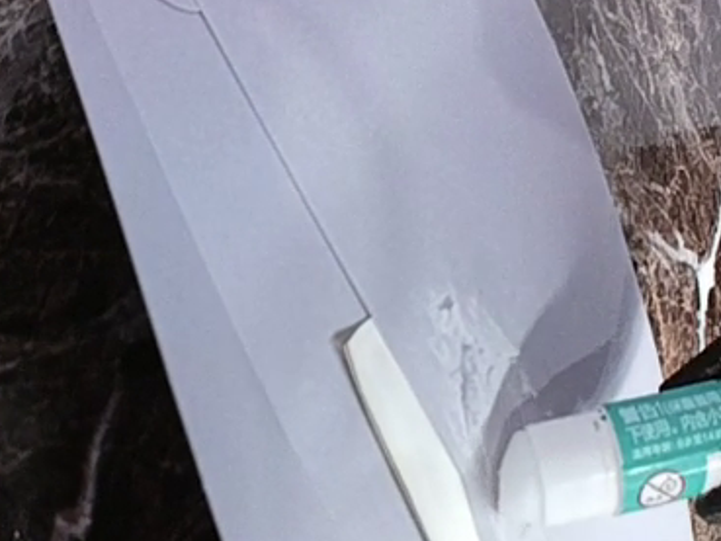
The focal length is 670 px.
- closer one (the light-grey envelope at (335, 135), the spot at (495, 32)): The light-grey envelope at (335, 135).
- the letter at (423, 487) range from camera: 11.9 centimeters.
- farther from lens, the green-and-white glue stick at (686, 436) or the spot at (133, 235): The green-and-white glue stick at (686, 436).
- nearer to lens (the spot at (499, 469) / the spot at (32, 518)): The spot at (32, 518).
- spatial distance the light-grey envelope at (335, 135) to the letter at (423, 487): 6.5 centimeters.
